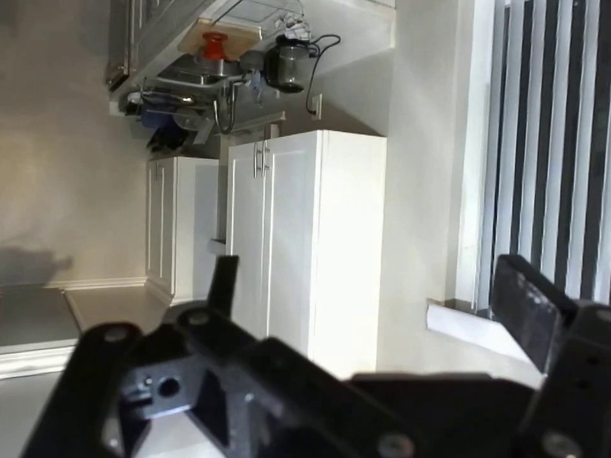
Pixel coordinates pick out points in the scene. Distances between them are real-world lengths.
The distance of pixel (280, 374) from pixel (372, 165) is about 1.93 metres.
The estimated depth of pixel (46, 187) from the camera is 3.37 metres.
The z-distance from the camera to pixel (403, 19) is 1.93 metres.
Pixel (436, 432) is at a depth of 0.08 metres.
